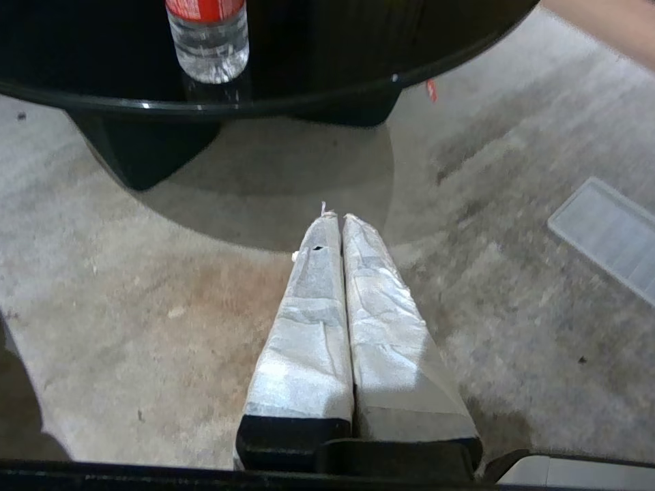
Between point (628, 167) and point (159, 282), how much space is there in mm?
998

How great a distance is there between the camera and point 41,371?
0.66m

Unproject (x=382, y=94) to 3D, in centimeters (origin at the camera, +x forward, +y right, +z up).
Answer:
(41.7, 5.0, 14.1)

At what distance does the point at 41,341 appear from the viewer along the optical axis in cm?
67.8

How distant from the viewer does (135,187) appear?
811 mm

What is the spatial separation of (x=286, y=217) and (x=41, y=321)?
1.503 ft

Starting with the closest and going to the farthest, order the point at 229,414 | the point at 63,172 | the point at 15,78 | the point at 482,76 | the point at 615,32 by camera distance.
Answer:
the point at 15,78, the point at 229,414, the point at 63,172, the point at 482,76, the point at 615,32

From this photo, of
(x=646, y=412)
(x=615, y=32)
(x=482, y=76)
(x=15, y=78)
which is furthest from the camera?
(x=615, y=32)

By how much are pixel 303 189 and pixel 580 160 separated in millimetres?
608

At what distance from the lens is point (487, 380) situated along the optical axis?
2.363ft

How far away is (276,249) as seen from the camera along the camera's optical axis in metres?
0.80

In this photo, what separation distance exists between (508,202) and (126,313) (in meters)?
0.75

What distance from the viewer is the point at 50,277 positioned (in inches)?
28.85

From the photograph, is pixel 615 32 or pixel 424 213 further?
pixel 615 32

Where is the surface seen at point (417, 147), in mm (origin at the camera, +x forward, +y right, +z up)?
(960, 191, 209)

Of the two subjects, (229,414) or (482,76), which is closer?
(229,414)

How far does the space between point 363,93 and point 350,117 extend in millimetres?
560

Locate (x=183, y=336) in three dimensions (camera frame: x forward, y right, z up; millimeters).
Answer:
(705, -237, -150)

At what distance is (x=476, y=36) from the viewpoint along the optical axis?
1.495 ft

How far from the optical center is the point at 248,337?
2.342 feet

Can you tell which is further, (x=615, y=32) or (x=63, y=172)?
(x=615, y=32)

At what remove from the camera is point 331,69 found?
1.355 feet

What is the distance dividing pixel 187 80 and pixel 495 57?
3.241ft
